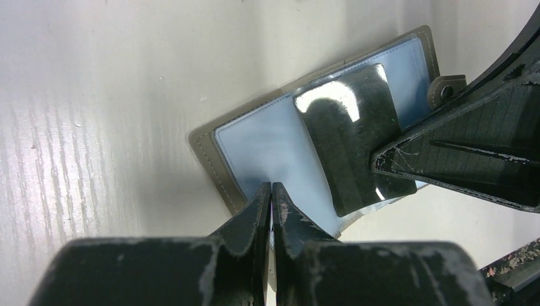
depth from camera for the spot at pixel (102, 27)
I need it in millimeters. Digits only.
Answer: 116
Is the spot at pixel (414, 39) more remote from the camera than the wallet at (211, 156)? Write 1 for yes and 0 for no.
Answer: 1
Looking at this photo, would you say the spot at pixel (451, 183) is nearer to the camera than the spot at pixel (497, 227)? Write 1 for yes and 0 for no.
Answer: 1
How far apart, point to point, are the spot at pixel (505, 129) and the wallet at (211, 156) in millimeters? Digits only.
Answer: 146
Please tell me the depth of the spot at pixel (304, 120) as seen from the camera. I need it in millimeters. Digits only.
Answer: 160
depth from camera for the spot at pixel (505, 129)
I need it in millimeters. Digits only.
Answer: 133
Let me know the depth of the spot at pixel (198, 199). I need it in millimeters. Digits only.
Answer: 141
